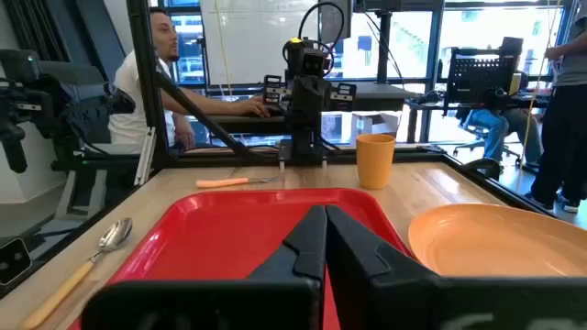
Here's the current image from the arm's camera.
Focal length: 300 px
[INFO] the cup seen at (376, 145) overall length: 116 mm.
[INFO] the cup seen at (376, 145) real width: 69 mm.
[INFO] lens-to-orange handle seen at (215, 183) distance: 644 mm.
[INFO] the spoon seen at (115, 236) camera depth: 447 mm.
